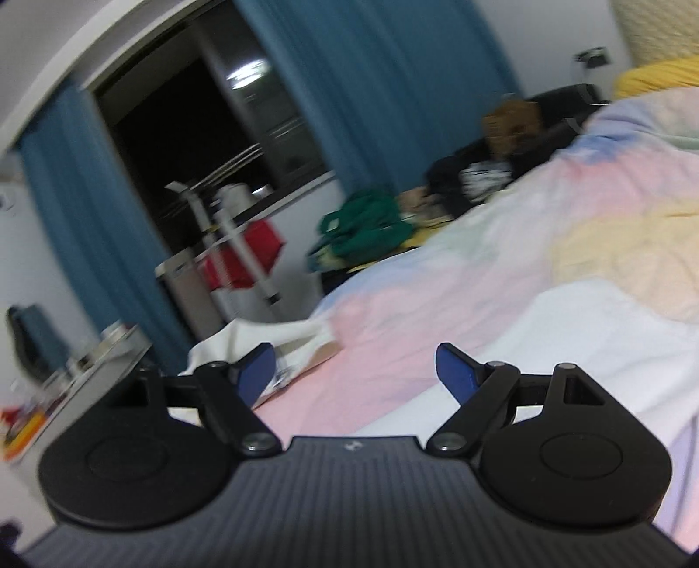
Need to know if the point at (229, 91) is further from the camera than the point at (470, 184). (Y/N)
Y.

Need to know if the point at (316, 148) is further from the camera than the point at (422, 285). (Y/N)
Y.

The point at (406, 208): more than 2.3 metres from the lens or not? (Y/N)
N.

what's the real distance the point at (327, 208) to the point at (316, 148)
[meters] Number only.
0.34

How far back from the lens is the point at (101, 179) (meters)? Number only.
1.43

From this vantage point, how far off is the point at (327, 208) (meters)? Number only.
1.72

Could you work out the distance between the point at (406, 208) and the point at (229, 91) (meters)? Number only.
1.20

